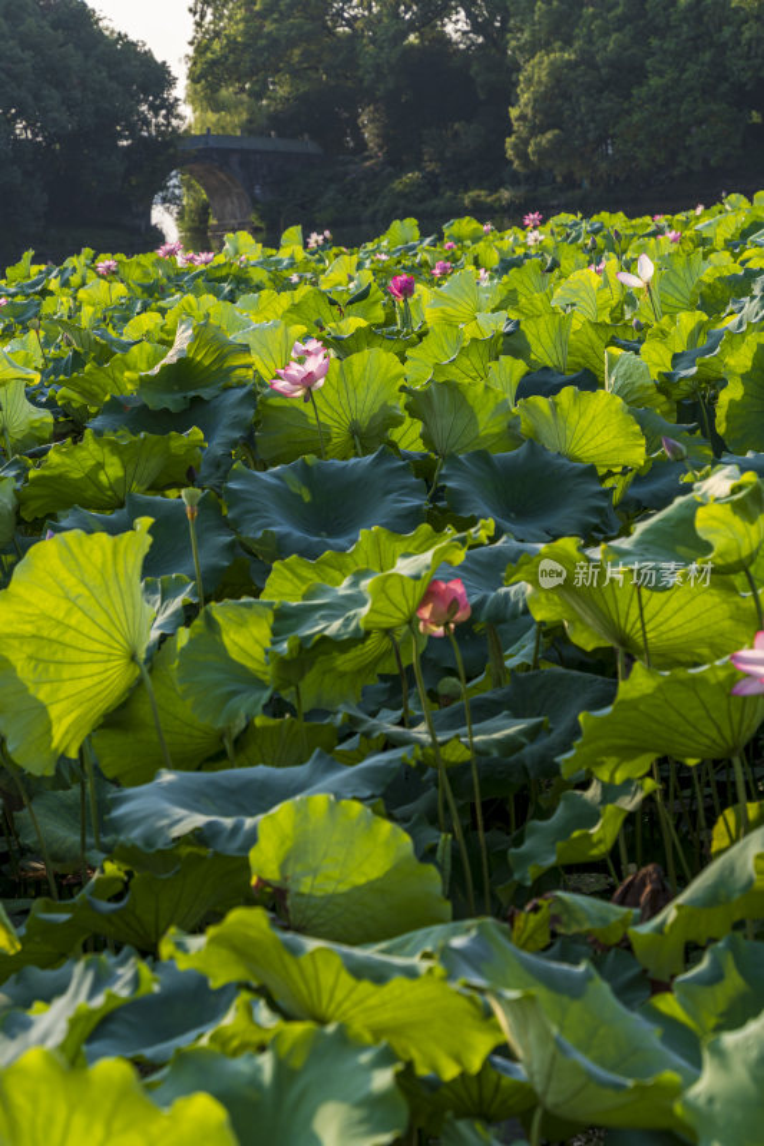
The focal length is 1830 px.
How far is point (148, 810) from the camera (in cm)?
292.4
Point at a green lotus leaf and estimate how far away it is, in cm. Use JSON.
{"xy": [347, 992], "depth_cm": 241.7}
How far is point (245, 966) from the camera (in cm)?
250.9
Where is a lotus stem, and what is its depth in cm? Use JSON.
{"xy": [443, 777], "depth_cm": 318.4}
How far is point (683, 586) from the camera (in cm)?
311.9
